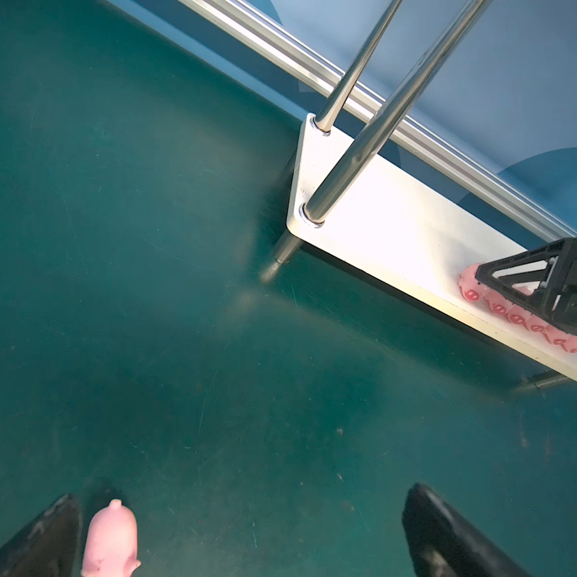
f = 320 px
If the picture were rotated 90 degrees to the right, would the metal post at (370, 141) sit below or above the pink pig at (110, 556)?
Answer: Below.
In standard pixel coordinates, does the pink pig at (110, 556) have a larger x-coordinate than the metal post at (370, 141)?
Answer: No.
